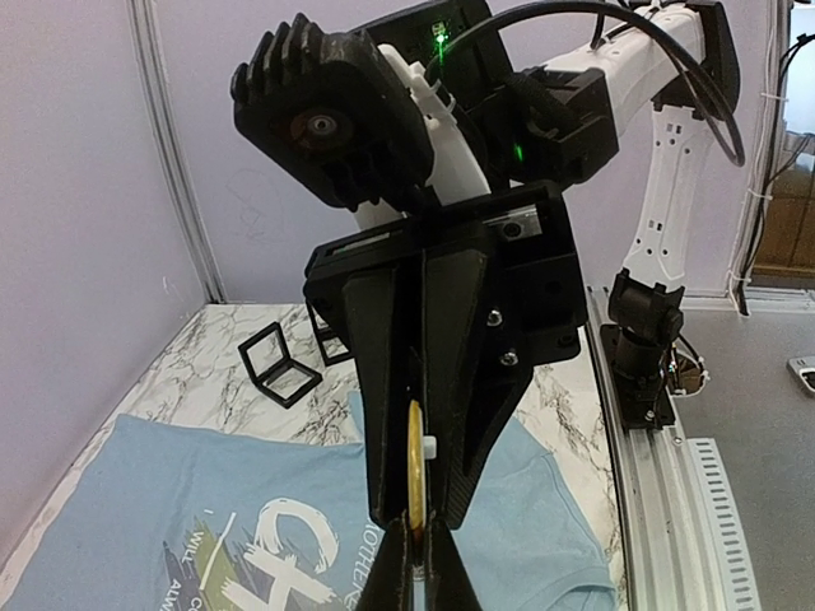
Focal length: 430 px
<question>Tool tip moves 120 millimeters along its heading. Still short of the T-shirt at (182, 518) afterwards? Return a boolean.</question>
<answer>True</answer>
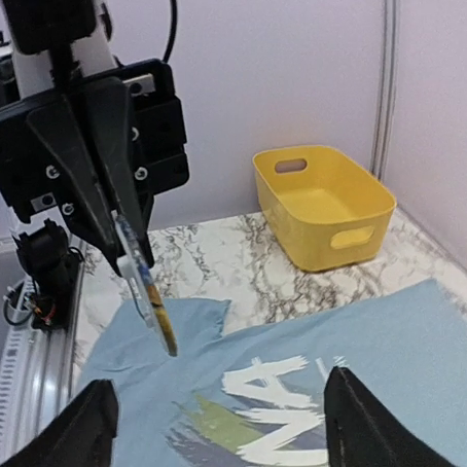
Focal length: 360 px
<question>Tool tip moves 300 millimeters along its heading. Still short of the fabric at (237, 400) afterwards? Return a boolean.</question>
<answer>False</answer>
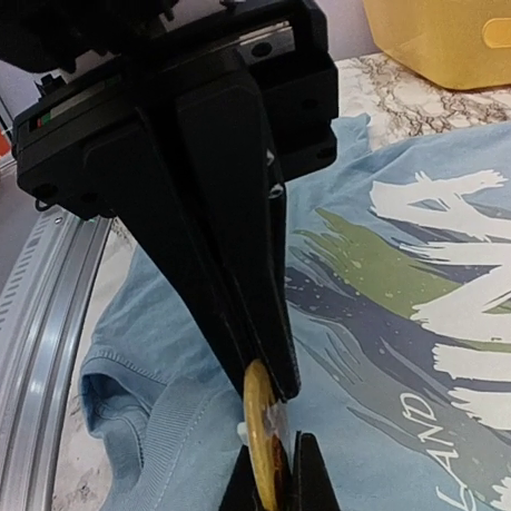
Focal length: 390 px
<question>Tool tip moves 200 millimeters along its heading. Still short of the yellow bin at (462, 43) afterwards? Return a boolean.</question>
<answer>True</answer>
